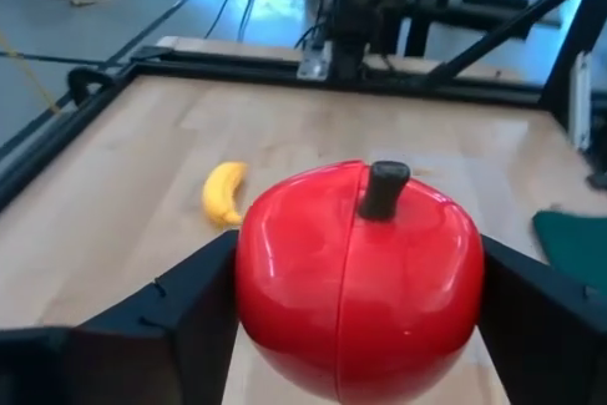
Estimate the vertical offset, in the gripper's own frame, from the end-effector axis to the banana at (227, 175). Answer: You'd move 3.6 in down.
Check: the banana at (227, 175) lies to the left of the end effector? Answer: Yep.
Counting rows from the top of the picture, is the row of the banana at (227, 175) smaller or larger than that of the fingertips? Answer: The row number is smaller for the banana at (227, 175).
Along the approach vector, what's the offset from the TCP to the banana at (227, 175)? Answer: Around 13.4 in forward.
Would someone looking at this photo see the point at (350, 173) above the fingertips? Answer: Yep.
